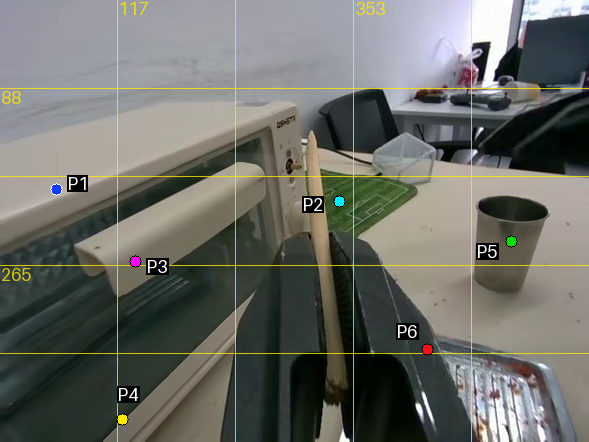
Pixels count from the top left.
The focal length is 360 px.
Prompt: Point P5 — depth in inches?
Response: Around 13.1 inches

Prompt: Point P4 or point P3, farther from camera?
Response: Point P4

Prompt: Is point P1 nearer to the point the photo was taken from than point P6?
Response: No

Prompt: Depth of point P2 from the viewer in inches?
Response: Around 23.4 inches

